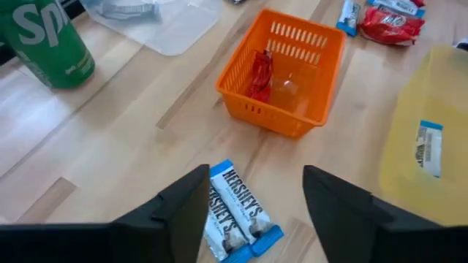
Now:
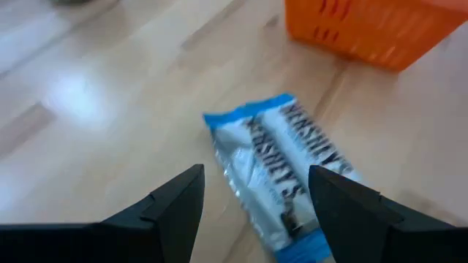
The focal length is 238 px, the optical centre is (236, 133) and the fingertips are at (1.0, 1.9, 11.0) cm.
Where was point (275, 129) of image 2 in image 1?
[220, 188]
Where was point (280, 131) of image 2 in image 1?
[223, 189]
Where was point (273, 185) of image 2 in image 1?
[219, 224]
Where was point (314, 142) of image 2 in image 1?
[242, 194]
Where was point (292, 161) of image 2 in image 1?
[230, 208]
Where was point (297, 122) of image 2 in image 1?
[232, 182]
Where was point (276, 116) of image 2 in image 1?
[220, 179]
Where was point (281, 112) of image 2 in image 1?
[223, 177]
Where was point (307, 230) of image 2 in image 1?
[236, 248]
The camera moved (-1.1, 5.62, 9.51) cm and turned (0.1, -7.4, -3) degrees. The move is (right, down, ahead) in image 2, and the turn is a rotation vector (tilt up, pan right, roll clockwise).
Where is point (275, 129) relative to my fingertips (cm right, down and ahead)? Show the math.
In image 1: (220, 188)
Lens distortion: small
Corrected for the turn = (220, 188) rotated by (-0.1, 7.4, 3) degrees = (248, 188)
Parallax in y = 188 - 129 = 59 px
Pixels from centre = 188 - 133 = 55 px
Depth = (focal length * move down - pixels from centre * move ahead) / parallax = (238 * 5.62 - 55 * 9.51) / 59 = (1337.56 - 523.05) / 59 = 814.51 / 59 = 13.8 cm
Right of the camera = (x - centre x) * depth / focal length = (275 - 236) * 13.8 / 238 = 2.3 cm
Down from the camera = (y - centre y) * depth / focal length = (129 - 133) * 13.8 / 238 = -0.2 cm
Offset = (right, down, depth) - fingertips = (2.3, -0.2, 13.8) - (1.0, 1.9, 11.0) = (1.3, -2.1, 2.8) cm
If I closed now, would that point be between the fingertips? no
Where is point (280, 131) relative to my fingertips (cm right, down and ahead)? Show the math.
In image 1: (223, 189)
Lens distortion: small
Corrected for the turn = (223, 189) rotated by (-0.1, 7.4, 3) degrees = (251, 190)
Parallax in y = 190 - 131 = 59 px
Pixels from centre = 190 - 133 = 57 px
Depth = (focal length * move down - pixels from centre * move ahead) / parallax = (238 * 5.62 - 57 * 9.51) / 59 = (1337.56 - 542.07) / 59 = 795.49 / 59 = 13.5 cm
Right of the camera = (x - centre x) * depth / focal length = (280 - 236) * 13.5 / 238 = 2.5 cm
Down from the camera = (y - centre y) * depth / focal length = (131 - 133) * 13.5 / 238 = -0.1 cm
Offset = (right, down, depth) - fingertips = (2.5, -0.1, 13.5) - (1.0, 1.9, 11.0) = (1.5, -2.0, 2.5) cm
If I closed now, would that point be between the fingertips? no
